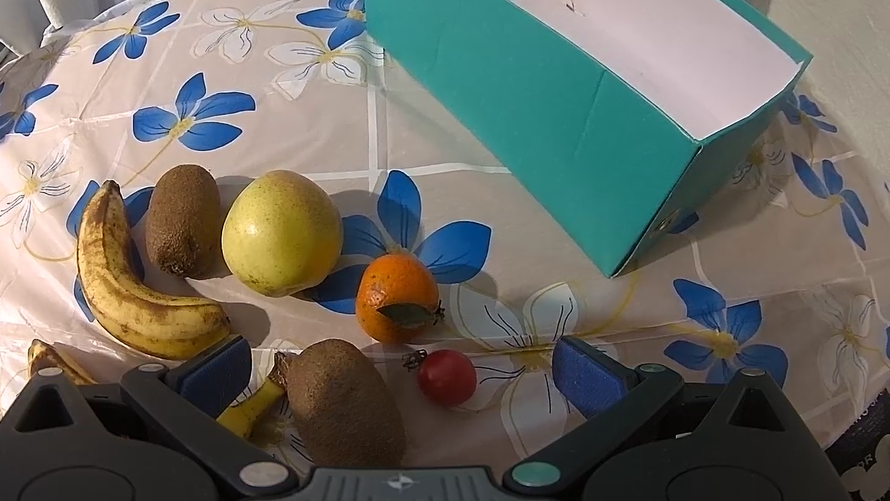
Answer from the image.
If the tomato seen at (448, 378) stays put and the pear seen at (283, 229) is nudged so they touch, which way is the pear nudged, left or right, as the camera sees it? Return JSON.

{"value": "right"}

To set a sponge in the opposite half of the image from the pear, should the robot put it in the right or left half? Return JSON.

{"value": "right"}

If you counted objects on each side of the photo's vertical midline, which side's count, left or right, would include the teal box seen at (609, 73)? Return JSON.

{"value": "right"}

Suppose a drawer is sized exactly for the tomato seen at (448, 378). Could the pear go in it? Return JSON.

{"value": "no"}

